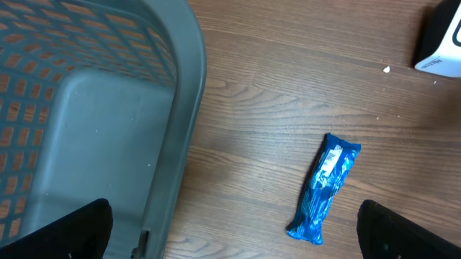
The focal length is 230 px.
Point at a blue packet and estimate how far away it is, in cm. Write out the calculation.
Pixel: (340, 152)
Endpoints: (302, 238), (343, 140)
Size in pixels = sqrt((343 - 302)^2 + (238 - 140)^2) = 106 px
Real size: about 18.0 cm
Depth = focal length * real size / size in pixels = 230 * 18.0 / 106 = 39.1 cm
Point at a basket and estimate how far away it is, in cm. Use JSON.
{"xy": [96, 52], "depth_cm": 30.8}
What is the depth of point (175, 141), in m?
0.131
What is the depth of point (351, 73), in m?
0.415
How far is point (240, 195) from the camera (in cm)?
41.5
